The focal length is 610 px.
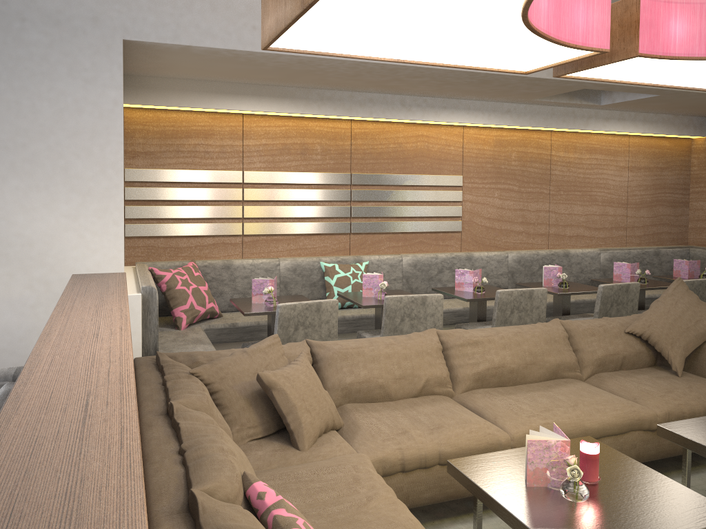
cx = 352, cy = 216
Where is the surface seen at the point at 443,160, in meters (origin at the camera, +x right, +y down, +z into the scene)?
(0.80, -0.49, 5.40)

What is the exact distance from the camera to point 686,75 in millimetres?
2628

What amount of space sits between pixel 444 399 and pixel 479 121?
299cm

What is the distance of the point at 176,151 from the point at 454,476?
3265 mm

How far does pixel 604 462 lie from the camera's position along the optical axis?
2222 mm

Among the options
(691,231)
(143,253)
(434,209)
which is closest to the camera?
(143,253)

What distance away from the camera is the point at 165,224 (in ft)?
15.0

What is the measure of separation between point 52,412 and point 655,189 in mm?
6428

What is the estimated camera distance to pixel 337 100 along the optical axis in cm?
482

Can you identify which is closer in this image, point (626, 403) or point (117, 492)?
point (117, 492)

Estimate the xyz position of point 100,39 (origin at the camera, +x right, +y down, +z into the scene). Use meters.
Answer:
(-1.32, -0.93, 3.18)

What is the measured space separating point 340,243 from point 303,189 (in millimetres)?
555

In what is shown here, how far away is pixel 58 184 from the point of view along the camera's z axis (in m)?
3.14

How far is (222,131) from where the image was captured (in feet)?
15.4

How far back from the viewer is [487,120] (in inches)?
210

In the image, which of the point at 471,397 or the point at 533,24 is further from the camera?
the point at 471,397

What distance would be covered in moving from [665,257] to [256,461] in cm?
529

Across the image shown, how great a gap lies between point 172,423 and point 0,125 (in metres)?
1.95

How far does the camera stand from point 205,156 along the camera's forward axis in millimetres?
4659

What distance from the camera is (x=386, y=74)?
13.5 feet

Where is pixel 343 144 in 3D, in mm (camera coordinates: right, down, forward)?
(-77, -600, 5058)

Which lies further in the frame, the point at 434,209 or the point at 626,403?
the point at 434,209

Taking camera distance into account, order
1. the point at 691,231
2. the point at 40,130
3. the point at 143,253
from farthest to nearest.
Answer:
the point at 691,231 → the point at 143,253 → the point at 40,130
